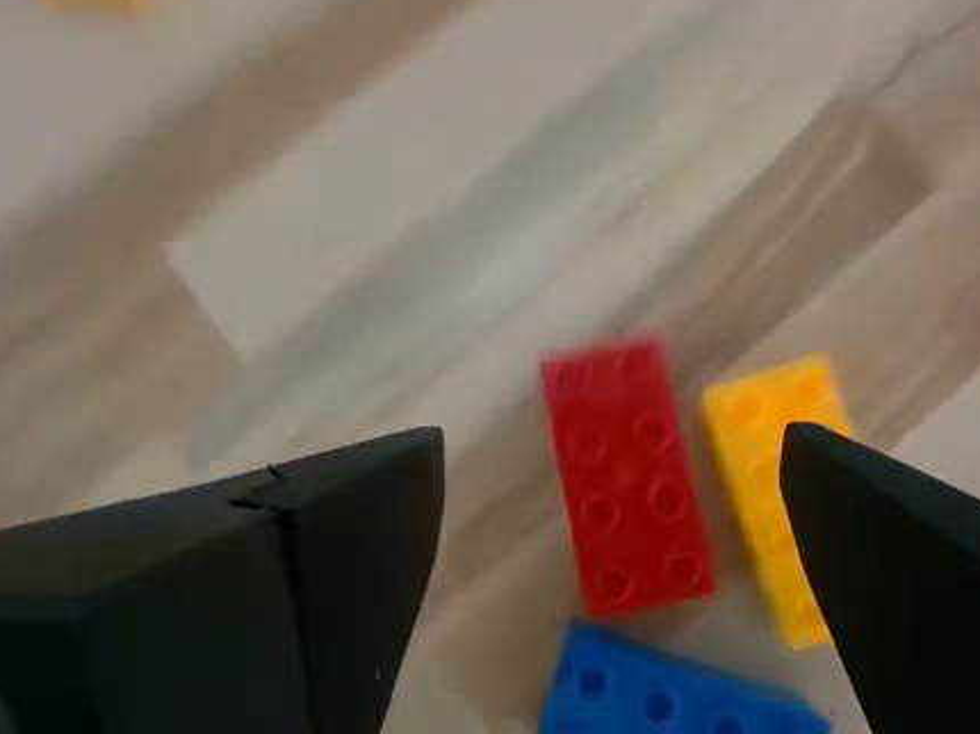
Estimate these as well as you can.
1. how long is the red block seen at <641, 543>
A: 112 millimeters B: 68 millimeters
B
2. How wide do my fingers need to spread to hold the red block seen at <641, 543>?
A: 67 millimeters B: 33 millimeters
B
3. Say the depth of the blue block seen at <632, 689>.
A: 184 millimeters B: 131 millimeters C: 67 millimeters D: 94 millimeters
A
